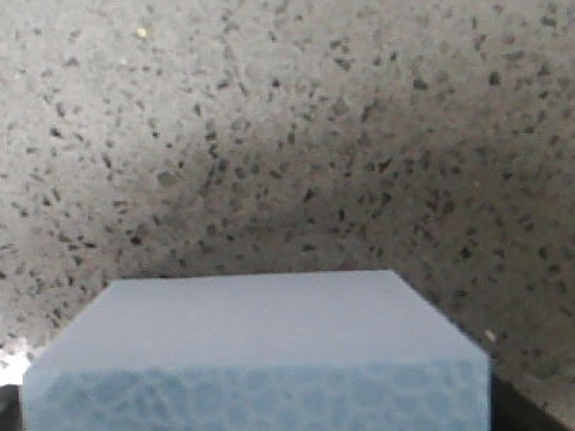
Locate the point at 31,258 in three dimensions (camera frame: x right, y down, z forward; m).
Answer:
(-0.054, 0.009, 0.145)

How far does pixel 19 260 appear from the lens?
145 mm

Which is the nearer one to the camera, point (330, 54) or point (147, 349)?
point (147, 349)

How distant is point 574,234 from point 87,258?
4.03 inches

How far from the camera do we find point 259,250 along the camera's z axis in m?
0.15

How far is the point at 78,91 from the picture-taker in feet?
0.47

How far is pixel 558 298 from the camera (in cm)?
15.2

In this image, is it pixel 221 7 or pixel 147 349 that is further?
pixel 221 7

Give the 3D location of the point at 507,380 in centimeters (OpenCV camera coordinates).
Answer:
(4.7, 3.5, 15.3)

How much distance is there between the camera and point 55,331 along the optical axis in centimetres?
14.7

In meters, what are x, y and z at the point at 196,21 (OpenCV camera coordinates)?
(-0.019, -0.039, 0.143)

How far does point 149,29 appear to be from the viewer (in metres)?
0.14

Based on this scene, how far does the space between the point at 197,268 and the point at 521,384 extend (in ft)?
0.24

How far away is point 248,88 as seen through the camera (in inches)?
5.69

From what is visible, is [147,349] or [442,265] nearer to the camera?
[147,349]

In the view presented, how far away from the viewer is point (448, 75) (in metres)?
0.15

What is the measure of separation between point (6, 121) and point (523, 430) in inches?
4.41

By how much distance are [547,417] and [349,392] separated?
30mm

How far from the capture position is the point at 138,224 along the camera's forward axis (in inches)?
5.74

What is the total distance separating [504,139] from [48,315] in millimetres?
103
